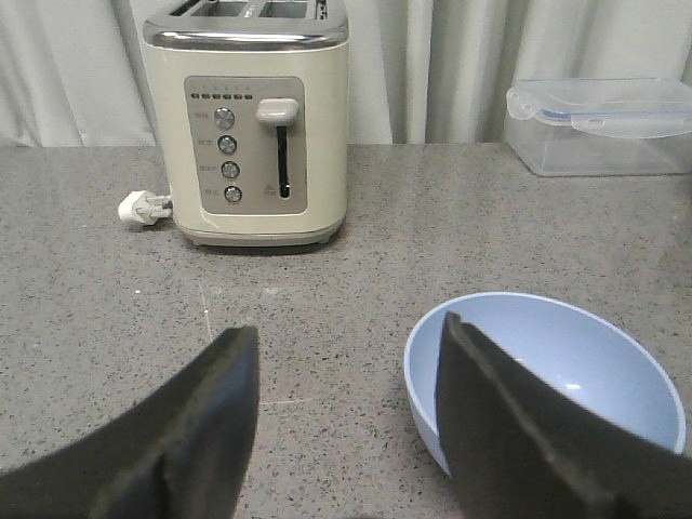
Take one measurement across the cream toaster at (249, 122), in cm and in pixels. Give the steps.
True size ≈ 14.1 cm
Opposite edges: (158, 122), (346, 122)
Size in the image = 346 − 158 = 188 px
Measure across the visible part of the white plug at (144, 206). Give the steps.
True size ≈ 3.2 cm
Opposite edges: (144, 190), (144, 225)
Size in the image = 225 − 190 = 35 px
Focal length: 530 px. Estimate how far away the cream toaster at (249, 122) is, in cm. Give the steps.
Distance from the camera = focal length × true size ÷ size in the image = 530 × 14.1 ÷ 188 = 39.8 cm
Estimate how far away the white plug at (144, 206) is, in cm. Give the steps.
Distance from the camera = focal length × true size ÷ size in the image = 530 × 3.2 ÷ 35 = 48.5 cm
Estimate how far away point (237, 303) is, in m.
0.401
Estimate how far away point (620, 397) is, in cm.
29.1
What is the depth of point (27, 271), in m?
0.433
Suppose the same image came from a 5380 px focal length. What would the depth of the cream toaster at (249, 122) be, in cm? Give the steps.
Distance from the camera = focal length × true size ÷ size in the image = 5380 × 14.1 ÷ 188 = 403.5 cm
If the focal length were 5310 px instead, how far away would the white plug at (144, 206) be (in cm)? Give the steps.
Distance from the camera = focal length × true size ÷ size in the image = 5310 × 3.2 ÷ 35 = 485.5 cm
